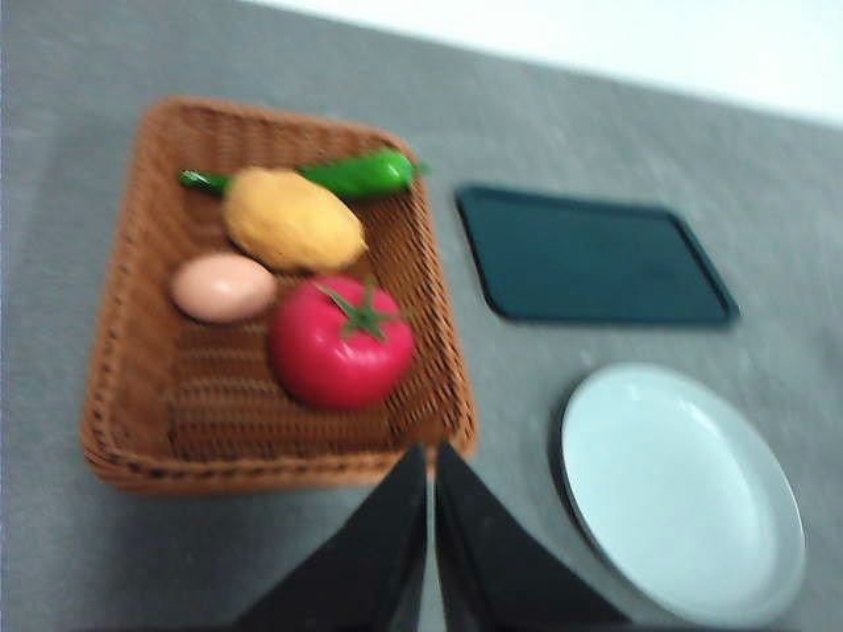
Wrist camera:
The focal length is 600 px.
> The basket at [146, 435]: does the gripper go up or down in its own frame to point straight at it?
down
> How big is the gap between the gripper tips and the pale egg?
27.0 cm
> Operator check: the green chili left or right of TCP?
left
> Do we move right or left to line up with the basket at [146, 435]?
left
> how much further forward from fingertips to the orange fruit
27.7 cm
